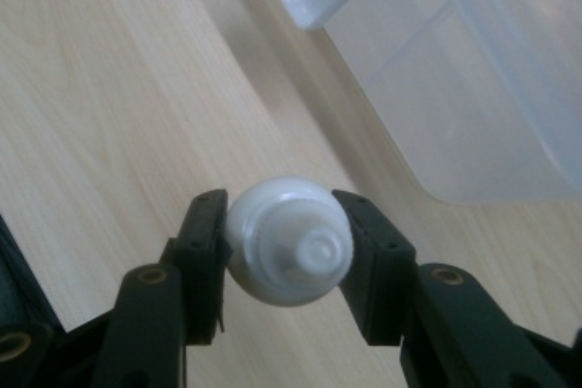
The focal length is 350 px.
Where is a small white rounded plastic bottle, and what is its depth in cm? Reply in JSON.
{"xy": [290, 241], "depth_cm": 7.4}
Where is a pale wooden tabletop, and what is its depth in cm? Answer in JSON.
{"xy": [104, 122], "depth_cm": 19.6}
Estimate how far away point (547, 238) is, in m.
0.212
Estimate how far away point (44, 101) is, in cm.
19.4
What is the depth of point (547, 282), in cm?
20.9
